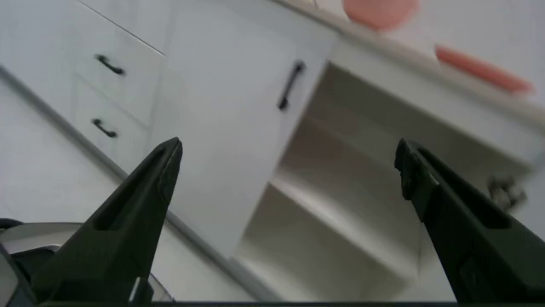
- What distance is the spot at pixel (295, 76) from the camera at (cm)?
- roughly 55.6 centimeters
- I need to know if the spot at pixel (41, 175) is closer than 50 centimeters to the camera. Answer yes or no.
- no
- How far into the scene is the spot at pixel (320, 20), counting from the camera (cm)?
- roughly 49.5 centimeters
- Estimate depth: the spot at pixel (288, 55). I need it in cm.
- roughly 55.5 centimeters
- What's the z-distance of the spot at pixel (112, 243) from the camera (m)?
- roughly 0.069 meters
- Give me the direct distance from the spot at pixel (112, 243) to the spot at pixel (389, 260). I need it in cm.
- roughly 63.1 centimeters
